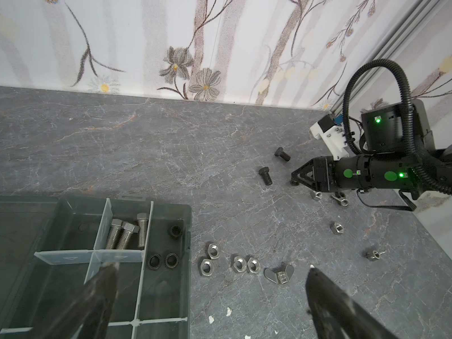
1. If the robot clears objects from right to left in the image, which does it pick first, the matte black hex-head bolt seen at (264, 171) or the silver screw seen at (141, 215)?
the matte black hex-head bolt
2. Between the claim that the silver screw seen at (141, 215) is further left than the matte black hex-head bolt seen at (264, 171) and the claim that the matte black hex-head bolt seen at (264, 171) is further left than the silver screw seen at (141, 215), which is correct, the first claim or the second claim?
the first claim
